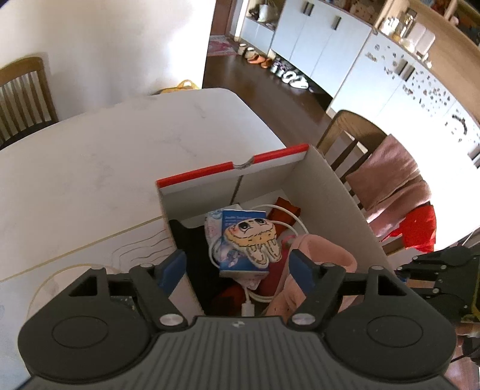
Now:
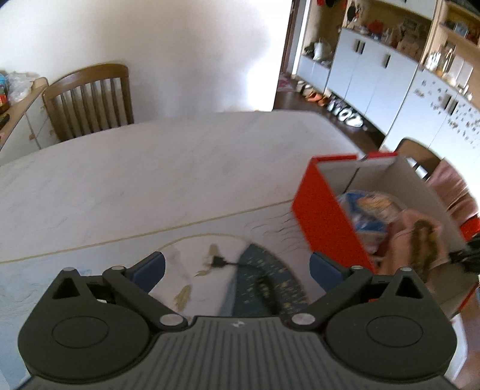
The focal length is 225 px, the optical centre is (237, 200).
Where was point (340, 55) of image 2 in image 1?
[287, 16]
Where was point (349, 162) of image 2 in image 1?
[223, 173]
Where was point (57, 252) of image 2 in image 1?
out of view
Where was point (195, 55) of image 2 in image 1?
[113, 31]
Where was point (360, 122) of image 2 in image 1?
[306, 84]
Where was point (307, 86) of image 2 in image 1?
[249, 49]
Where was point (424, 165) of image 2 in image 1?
[364, 141]
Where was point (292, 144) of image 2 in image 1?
[183, 136]
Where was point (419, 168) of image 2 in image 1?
[358, 145]
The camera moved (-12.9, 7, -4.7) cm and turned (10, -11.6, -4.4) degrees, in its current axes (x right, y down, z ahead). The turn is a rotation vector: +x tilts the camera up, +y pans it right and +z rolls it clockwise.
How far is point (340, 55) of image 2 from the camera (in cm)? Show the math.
Same point in image 1: (287, 16)
Lens distortion: too large to triangulate
Depth ≈ 181.9 cm
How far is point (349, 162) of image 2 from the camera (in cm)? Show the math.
Same point in image 1: (223, 173)
Lens distortion: too large to triangulate
Depth ≈ 29.1 cm
